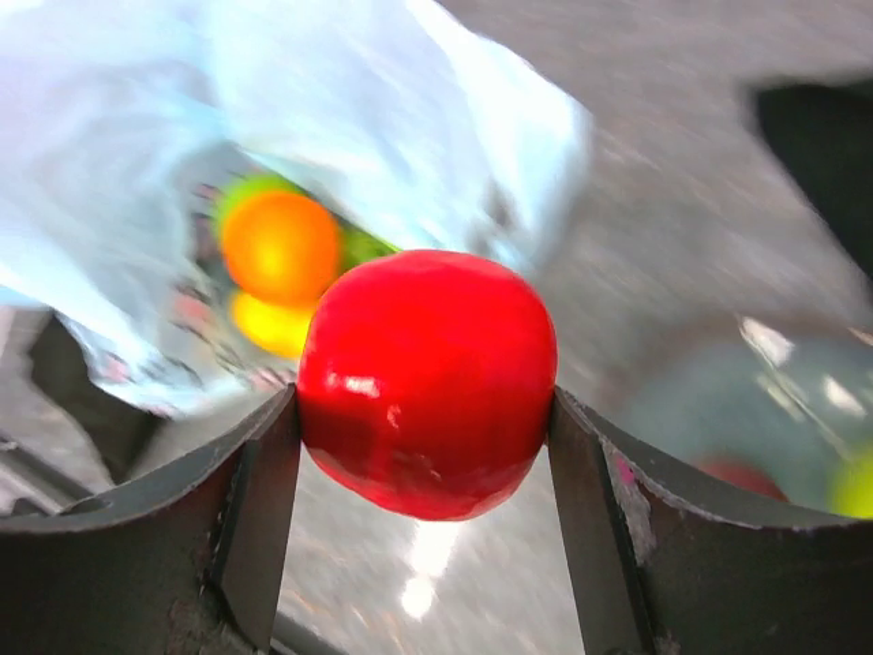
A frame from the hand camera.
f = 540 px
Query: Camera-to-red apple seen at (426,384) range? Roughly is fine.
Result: Roughly 12 cm from the viewpoint.
